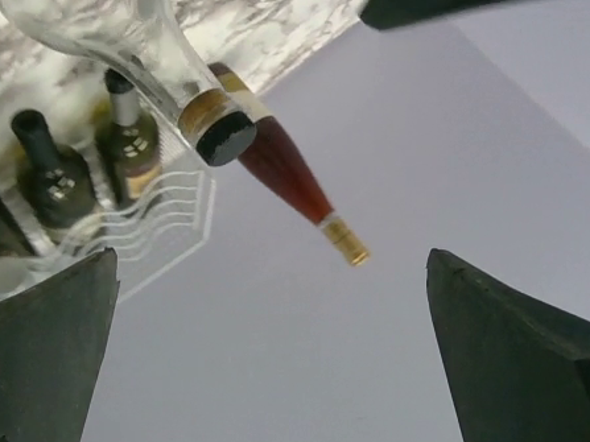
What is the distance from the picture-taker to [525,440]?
8.6 cm

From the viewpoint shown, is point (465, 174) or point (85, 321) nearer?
point (85, 321)

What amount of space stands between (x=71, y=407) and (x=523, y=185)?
0.846m

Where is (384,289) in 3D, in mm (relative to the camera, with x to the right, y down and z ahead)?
(139, 106, 811)

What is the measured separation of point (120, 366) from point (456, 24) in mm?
795

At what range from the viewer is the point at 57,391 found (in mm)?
109

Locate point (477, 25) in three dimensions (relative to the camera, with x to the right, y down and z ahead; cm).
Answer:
(30.8, -33.0, 85.4)

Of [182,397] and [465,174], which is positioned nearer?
[182,397]

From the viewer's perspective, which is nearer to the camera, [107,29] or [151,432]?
[107,29]

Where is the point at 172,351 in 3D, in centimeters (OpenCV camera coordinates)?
(-18.6, 19.7, 79.2)

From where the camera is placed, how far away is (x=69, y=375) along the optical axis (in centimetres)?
11.4

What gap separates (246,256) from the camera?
32.54 inches

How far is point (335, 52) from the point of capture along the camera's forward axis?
899 millimetres

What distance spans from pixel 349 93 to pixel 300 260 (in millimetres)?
302

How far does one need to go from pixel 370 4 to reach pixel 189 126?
9.4 centimetres

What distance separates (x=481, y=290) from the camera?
10.5cm

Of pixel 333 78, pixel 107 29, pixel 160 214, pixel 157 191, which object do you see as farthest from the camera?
pixel 333 78

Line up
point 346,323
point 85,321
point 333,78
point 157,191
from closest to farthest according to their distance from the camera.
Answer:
1. point 85,321
2. point 157,191
3. point 346,323
4. point 333,78

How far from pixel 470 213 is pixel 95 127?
57.7 centimetres

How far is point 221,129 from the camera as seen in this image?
22.6cm

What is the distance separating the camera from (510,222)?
0.829 meters

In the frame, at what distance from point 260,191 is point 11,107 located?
426mm

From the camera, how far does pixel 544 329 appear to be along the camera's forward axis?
0.278ft
